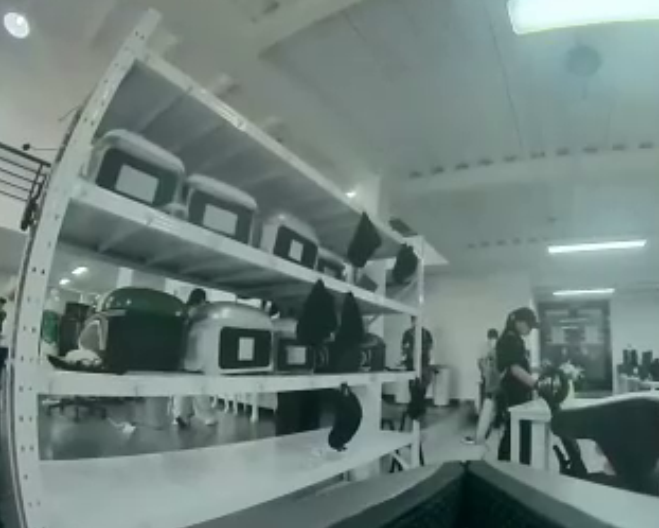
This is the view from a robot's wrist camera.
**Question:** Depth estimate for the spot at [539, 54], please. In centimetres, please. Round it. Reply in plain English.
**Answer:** Depth: 153 centimeters.

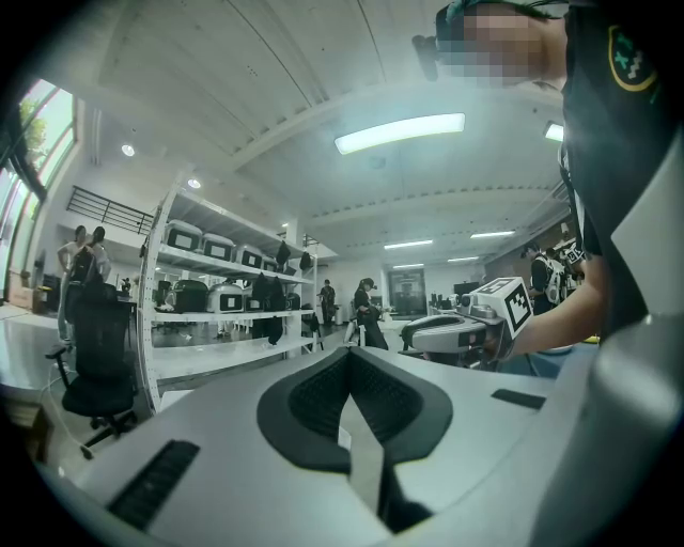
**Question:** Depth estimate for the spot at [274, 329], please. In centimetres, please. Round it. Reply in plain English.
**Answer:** Depth: 153 centimeters.

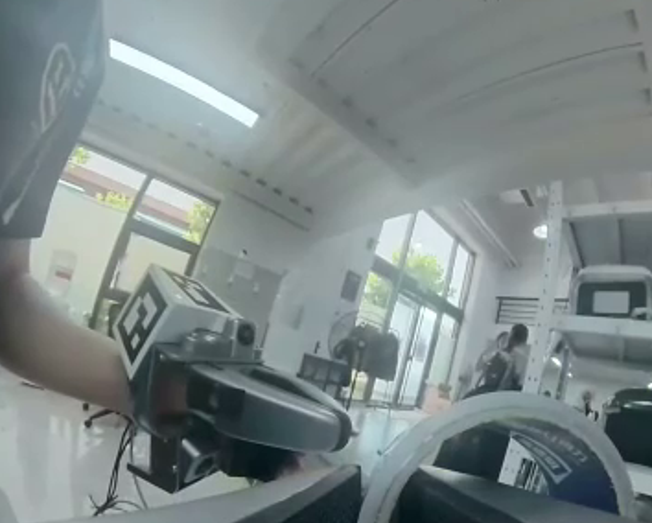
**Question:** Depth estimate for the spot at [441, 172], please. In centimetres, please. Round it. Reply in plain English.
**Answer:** Depth: 225 centimeters.

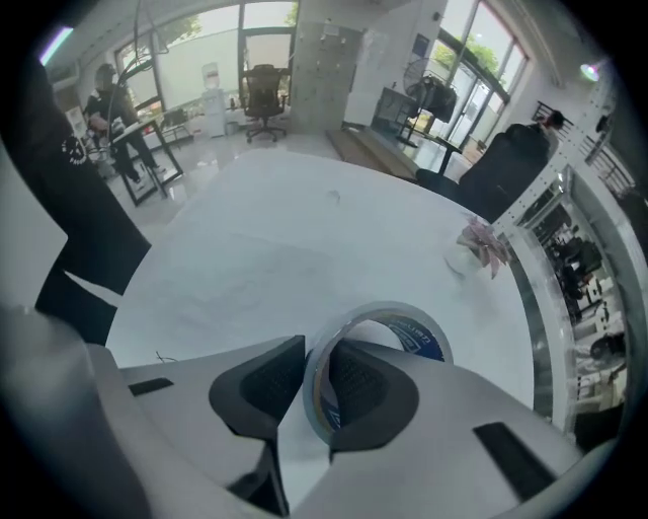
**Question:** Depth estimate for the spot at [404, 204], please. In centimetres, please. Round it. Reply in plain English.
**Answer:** Depth: 24 centimeters.

